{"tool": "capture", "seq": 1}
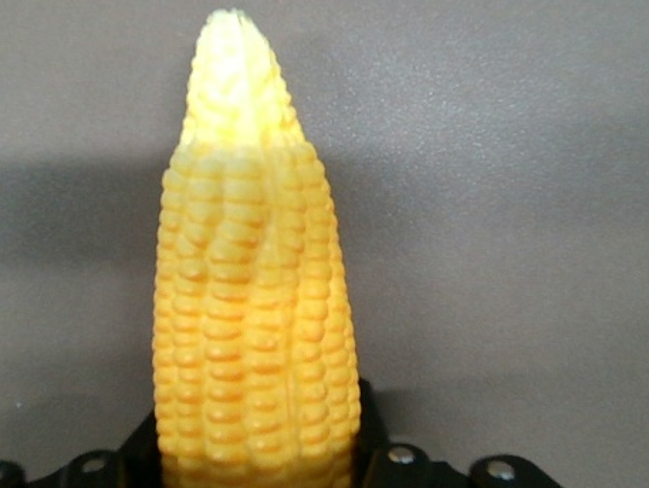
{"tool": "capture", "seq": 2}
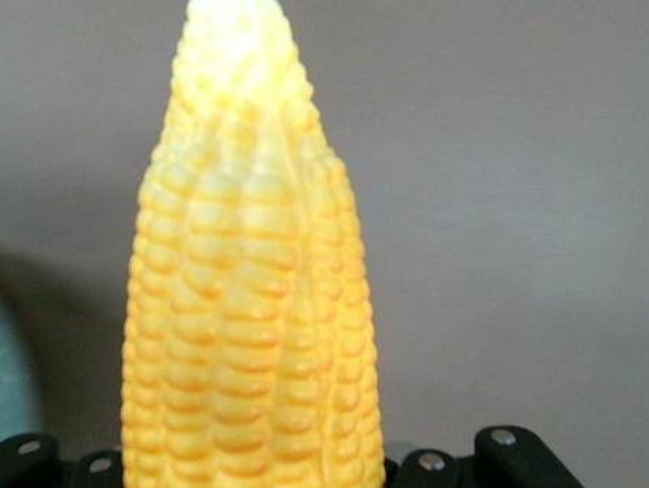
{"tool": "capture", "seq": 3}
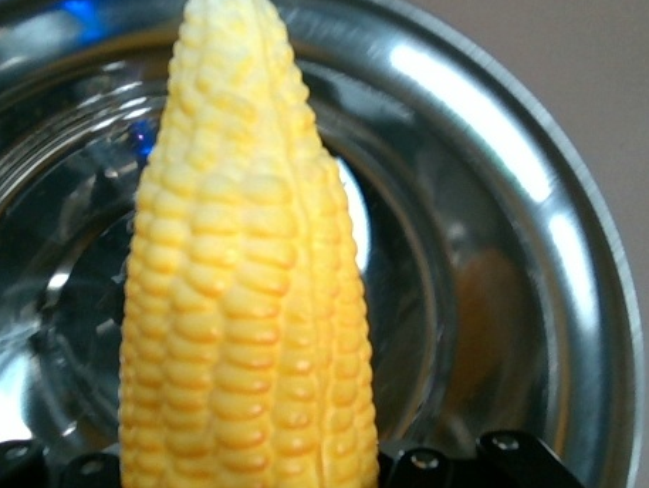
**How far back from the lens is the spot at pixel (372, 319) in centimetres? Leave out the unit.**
22.5

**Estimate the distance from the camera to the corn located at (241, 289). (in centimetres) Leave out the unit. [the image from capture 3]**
9.0

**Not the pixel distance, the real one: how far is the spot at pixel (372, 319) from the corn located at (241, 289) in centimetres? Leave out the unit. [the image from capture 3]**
14.1

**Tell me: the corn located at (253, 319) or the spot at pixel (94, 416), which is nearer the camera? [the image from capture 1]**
corn located at (253, 319)

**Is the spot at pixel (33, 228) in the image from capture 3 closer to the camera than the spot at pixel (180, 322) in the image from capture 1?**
no

